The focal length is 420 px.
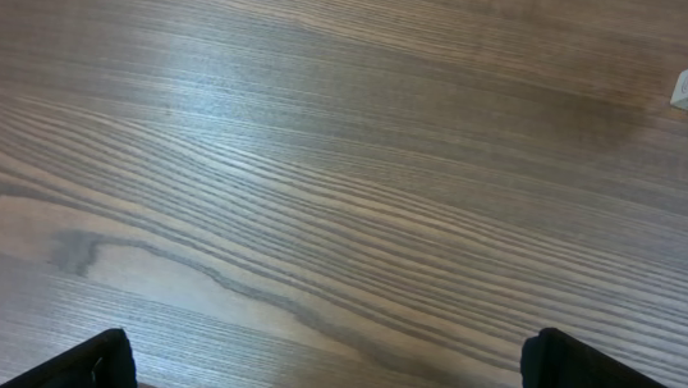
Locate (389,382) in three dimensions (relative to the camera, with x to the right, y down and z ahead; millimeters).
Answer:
(39, 161, 351)

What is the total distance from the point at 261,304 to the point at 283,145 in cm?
14.2

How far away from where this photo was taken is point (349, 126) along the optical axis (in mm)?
371

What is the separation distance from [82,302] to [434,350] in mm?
320

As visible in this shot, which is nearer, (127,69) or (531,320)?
(531,320)

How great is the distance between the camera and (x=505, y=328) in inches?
13.74

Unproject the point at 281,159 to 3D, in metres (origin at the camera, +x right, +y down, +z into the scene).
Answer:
(-0.056, -0.031, 0.372)

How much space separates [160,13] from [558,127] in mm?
375

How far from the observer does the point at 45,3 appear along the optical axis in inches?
15.59

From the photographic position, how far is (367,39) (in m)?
0.376

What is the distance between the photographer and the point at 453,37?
0.371m

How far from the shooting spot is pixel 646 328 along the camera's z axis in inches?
13.50

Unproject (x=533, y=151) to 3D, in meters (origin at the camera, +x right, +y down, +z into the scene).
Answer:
(0.163, -0.036, 0.360)

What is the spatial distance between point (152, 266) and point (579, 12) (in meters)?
0.441

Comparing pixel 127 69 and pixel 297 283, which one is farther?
pixel 127 69

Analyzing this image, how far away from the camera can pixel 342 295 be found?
0.359 metres

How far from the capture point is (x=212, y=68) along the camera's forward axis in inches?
15.04

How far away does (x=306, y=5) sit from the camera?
0.381 m

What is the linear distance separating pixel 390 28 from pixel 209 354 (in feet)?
1.089

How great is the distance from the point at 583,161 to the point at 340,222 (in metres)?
0.214
